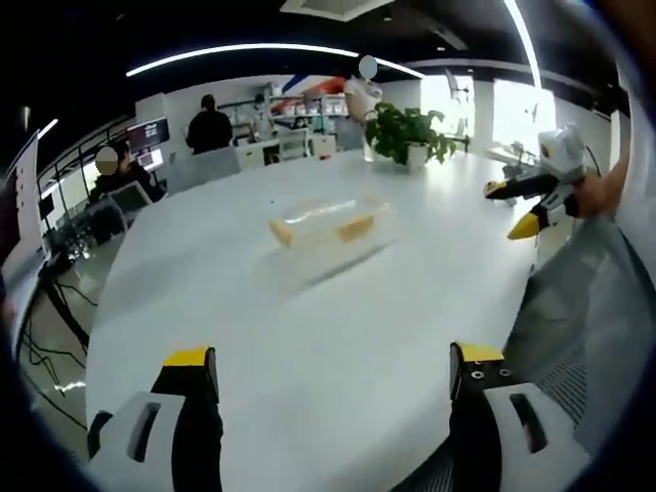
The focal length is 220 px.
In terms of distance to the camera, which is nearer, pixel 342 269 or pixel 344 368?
pixel 344 368

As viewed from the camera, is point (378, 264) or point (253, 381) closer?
point (253, 381)

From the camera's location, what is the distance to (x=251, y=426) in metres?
0.133

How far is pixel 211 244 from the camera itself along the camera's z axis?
0.406 m

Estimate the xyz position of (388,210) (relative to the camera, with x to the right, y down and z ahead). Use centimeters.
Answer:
(9.0, -6.0, 34.3)

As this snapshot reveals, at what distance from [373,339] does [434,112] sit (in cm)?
89.1

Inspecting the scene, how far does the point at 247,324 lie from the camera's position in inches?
9.36

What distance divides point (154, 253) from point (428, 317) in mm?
565

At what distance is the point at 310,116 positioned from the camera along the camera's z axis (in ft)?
12.930

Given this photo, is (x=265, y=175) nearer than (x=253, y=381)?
No

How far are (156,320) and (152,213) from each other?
0.693 metres

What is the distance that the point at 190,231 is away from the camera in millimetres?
472

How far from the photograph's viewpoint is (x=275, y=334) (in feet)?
0.740

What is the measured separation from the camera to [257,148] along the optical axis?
8.466 ft

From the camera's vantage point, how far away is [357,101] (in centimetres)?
136.1

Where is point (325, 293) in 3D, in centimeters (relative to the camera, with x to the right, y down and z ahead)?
(-1.0, 6.0, 28.1)

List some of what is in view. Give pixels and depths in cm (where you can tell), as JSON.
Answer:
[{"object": "white table", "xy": [308, 338], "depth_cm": 22.1}, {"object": "clear plastic food container", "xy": [328, 231]}, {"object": "yellow latch", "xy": [282, 233], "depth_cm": 27.7}, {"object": "potted plant", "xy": [410, 133], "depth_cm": 69.5}]

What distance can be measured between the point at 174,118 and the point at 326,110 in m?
3.163
